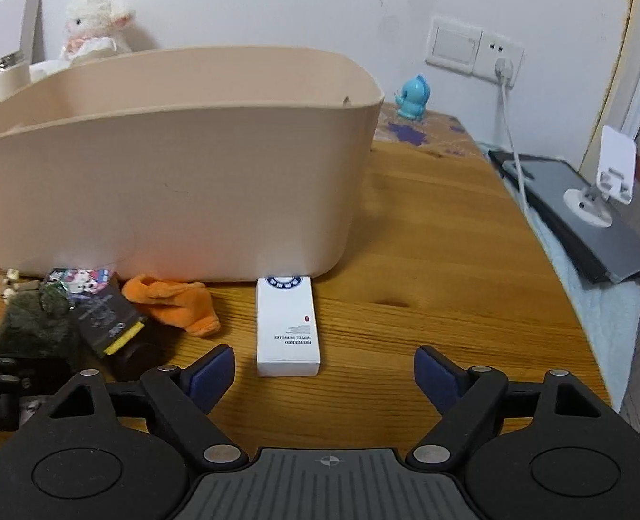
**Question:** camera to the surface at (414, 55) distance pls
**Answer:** 516 millimeters

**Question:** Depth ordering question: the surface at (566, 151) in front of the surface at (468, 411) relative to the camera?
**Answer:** no

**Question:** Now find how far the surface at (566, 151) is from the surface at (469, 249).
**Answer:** 548 millimeters

